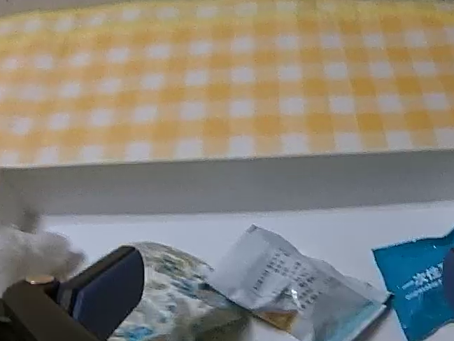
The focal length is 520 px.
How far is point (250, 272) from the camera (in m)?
0.285
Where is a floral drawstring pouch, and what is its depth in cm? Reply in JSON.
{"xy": [168, 310], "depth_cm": 24.5}
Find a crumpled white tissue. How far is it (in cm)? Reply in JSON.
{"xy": [7, 254], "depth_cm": 25.5}
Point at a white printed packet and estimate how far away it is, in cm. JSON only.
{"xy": [294, 282], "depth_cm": 27.9}
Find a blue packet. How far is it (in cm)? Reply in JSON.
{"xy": [427, 286], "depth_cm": 28.0}
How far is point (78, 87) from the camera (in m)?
0.441
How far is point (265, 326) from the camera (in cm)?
28.4
